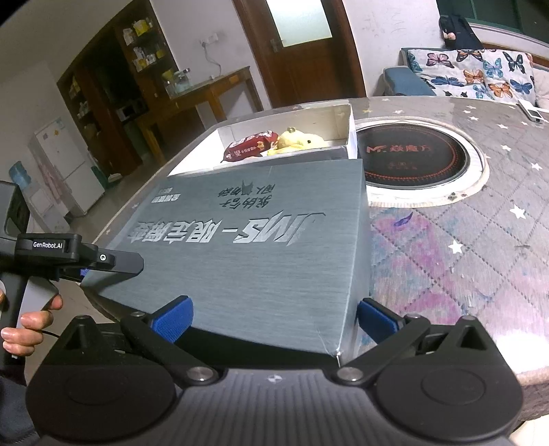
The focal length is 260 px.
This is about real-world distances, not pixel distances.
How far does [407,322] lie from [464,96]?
1.880 metres

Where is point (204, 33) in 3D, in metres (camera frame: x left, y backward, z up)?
(0.632, -1.690, 1.836)

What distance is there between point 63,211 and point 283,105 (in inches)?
130.58

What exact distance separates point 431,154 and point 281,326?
1.175 ft

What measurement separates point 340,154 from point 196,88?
1.703 metres

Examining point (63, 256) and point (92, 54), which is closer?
point (63, 256)

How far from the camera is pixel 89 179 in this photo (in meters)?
2.801

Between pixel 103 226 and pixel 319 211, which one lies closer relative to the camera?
pixel 319 211

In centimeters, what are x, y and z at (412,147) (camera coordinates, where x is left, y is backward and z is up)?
(-22.1, -34.8, 14.3)

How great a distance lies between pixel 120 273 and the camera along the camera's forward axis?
0.629 feet

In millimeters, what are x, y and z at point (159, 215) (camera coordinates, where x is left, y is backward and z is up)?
(116, -239, 21)

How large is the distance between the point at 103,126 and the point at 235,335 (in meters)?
4.025

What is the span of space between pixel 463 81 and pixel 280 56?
5.214ft

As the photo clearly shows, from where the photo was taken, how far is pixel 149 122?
166.1 centimetres

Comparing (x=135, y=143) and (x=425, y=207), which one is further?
(x=135, y=143)

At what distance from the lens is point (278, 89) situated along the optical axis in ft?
6.739

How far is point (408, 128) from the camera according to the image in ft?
1.319

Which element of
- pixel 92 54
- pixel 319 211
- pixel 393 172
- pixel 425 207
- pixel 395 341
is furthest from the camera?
pixel 92 54

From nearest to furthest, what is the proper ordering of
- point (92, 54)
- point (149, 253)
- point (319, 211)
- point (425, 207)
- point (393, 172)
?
point (319, 211) < point (149, 253) < point (425, 207) < point (393, 172) < point (92, 54)

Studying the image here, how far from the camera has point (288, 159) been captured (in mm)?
280

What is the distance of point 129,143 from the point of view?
3237 mm

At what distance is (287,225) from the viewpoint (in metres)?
0.156

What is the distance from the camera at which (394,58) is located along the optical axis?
147.3 centimetres
